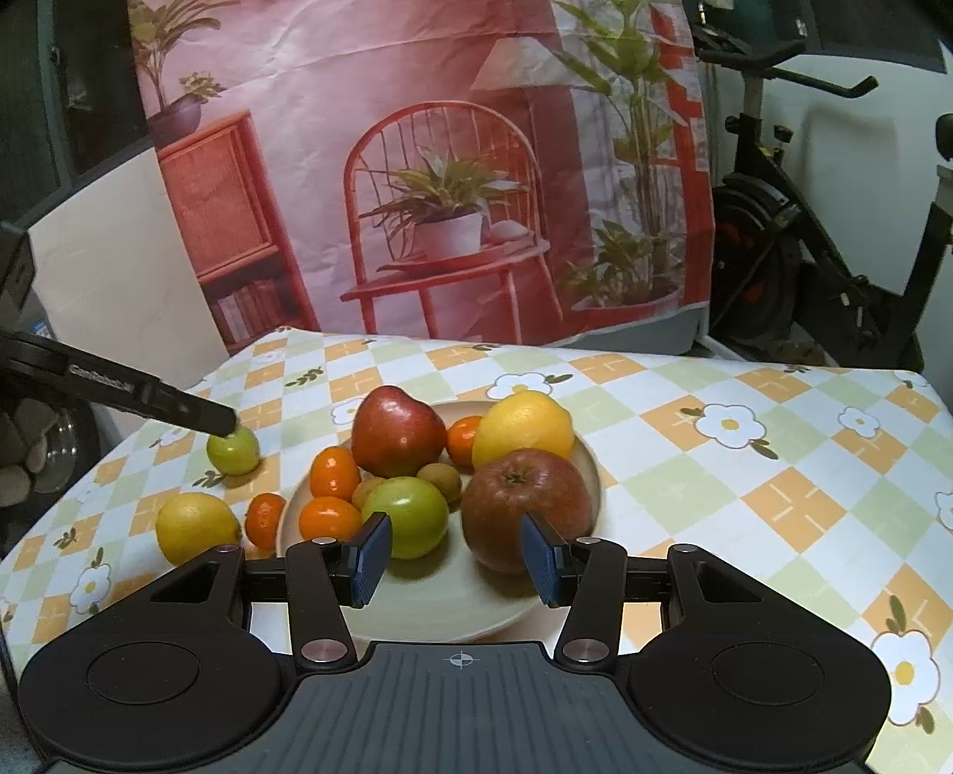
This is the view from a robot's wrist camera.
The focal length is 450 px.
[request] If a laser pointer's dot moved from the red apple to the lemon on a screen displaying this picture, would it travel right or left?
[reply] Left.
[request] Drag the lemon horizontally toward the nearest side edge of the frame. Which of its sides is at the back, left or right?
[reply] Right.
